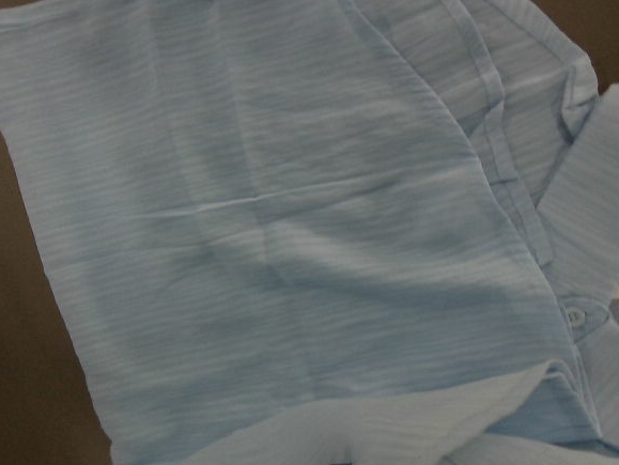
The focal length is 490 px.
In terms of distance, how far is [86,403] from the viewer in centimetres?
36.6

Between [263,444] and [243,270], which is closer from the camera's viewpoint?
[263,444]

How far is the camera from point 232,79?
30.7 centimetres

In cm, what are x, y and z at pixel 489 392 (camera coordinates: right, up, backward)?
(7.6, -6.8, -21.0)

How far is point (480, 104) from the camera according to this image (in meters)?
0.275

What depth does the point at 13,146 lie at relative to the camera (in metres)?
0.353

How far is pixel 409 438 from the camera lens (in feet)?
0.579

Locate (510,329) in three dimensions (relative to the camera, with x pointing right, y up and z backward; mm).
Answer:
(116, -56, -286)

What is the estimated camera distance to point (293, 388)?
319 millimetres

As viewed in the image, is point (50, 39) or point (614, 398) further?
point (50, 39)

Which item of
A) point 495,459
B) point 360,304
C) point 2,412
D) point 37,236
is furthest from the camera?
point 2,412

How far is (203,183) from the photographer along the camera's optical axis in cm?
32.0

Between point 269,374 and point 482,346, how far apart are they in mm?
134

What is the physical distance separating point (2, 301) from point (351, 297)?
26.6 cm

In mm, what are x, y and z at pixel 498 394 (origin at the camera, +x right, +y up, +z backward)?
(82, -70, -213)

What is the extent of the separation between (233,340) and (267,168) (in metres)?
0.115

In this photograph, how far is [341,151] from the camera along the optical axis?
29.6 cm

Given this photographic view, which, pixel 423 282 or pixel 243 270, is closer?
pixel 423 282

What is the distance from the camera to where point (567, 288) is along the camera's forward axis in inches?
10.85

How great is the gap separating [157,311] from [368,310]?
144mm

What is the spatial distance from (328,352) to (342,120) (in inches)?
5.66

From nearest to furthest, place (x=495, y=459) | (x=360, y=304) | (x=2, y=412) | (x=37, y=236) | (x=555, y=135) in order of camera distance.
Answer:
(x=495, y=459), (x=555, y=135), (x=360, y=304), (x=37, y=236), (x=2, y=412)

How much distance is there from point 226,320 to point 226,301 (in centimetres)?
1.2
